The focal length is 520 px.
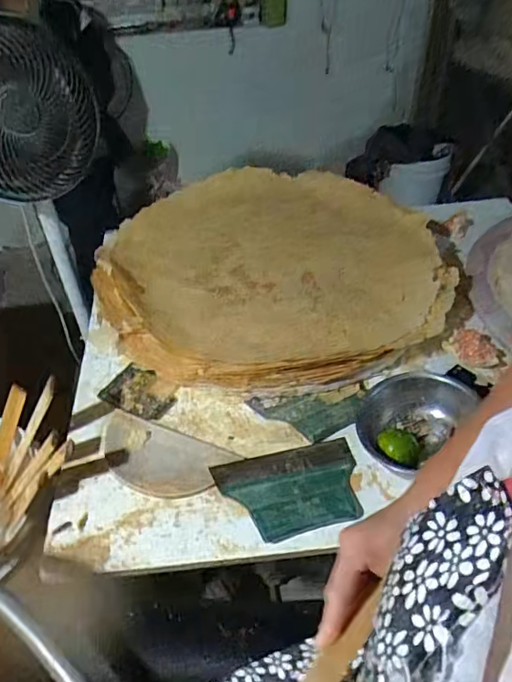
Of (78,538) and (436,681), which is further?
(78,538)

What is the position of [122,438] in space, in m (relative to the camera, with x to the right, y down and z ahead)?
(-0.192, 0.139, 0.743)

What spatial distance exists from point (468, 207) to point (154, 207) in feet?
2.304

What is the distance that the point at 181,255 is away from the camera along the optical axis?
1.002 m

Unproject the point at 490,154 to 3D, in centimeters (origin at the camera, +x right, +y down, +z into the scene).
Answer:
(101.2, -80.3, 223.7)

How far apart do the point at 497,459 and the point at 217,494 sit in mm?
472

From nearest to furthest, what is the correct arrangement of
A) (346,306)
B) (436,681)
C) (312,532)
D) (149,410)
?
(436,681) → (312,532) → (149,410) → (346,306)

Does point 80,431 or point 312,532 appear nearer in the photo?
point 312,532

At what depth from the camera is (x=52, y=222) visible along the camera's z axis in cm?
114.5

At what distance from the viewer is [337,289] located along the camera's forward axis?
0.925m

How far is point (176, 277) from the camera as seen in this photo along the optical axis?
95.6 centimetres

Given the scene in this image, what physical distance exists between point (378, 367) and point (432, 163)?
161.6 centimetres

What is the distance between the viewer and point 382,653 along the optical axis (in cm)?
24.4

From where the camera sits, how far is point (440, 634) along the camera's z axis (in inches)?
7.70

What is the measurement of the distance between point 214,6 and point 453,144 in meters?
1.094

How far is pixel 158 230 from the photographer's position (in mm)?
1066

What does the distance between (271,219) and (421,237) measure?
12.07 inches

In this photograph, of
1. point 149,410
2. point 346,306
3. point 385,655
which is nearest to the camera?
point 385,655

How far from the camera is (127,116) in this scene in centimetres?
210.0

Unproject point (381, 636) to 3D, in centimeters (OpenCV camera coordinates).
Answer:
(6.1, 14.3, 25.0)

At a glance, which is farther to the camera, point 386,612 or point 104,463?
point 104,463

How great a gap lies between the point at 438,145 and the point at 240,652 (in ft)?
6.946

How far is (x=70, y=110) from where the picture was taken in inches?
36.39
